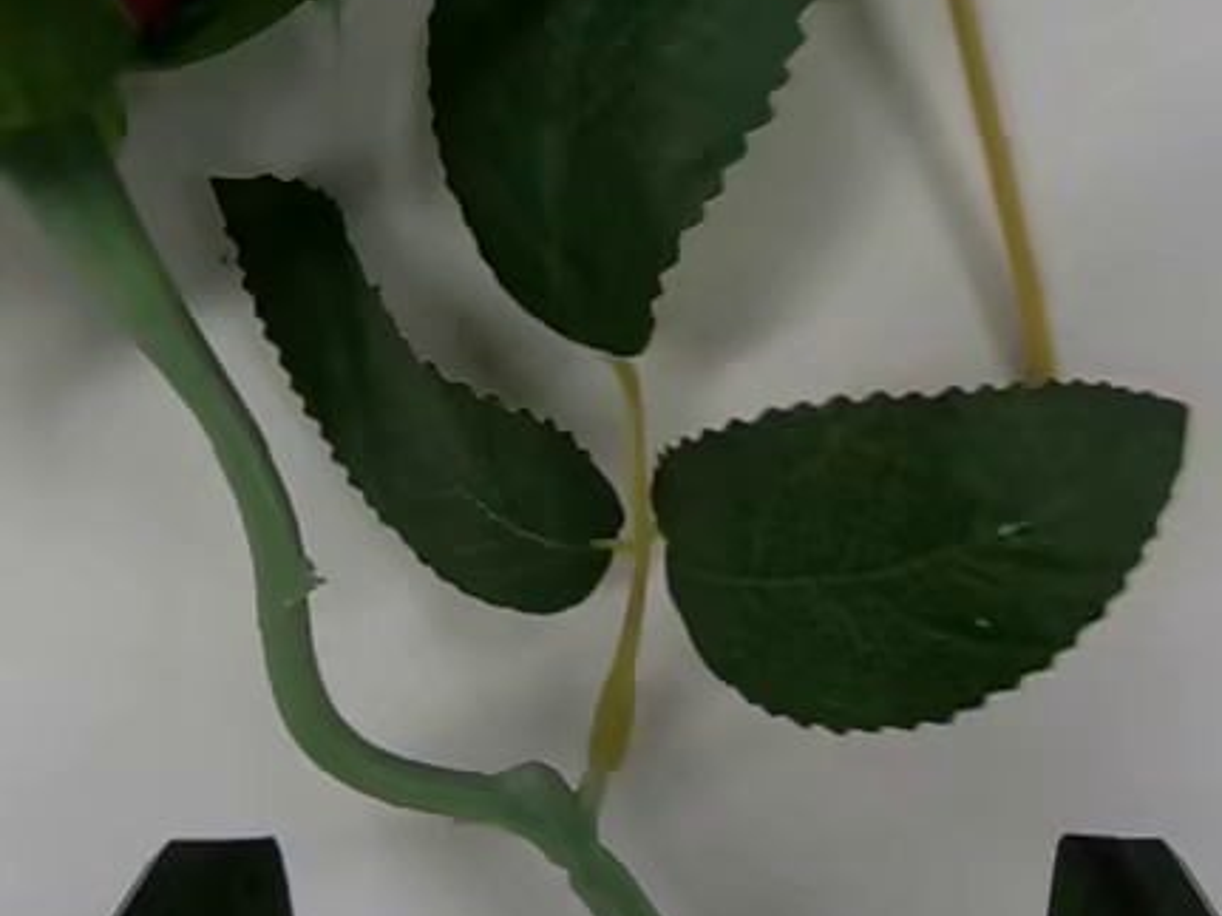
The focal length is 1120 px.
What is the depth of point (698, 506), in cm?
10.2
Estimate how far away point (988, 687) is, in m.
0.097
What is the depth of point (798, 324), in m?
0.130
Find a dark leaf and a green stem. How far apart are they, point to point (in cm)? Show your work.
Dark leaf: pixel (880, 560), depth ≈ 9.6 cm
Green stem: pixel (72, 188), depth ≈ 8.9 cm
Difference in the image plane ≈ 7.3 cm
Depth difference = 9.6 - 8.9 = 0.7 cm
Total distance = √(difference in the image plane² + depth difference²) = √(7.3² + 0.7²) = 7.3 cm
